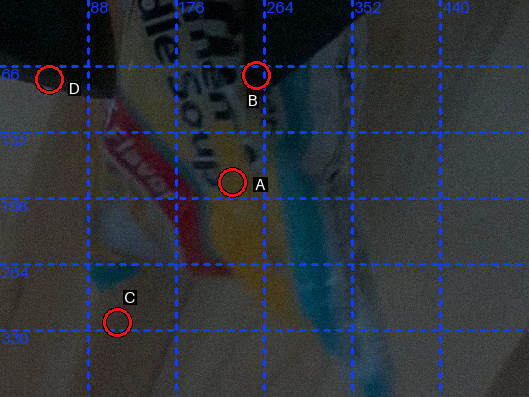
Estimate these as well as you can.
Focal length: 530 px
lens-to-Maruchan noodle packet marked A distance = 104 mm
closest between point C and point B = point B
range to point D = 85 mm
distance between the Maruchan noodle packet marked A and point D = 39 mm
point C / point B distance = 141 mm
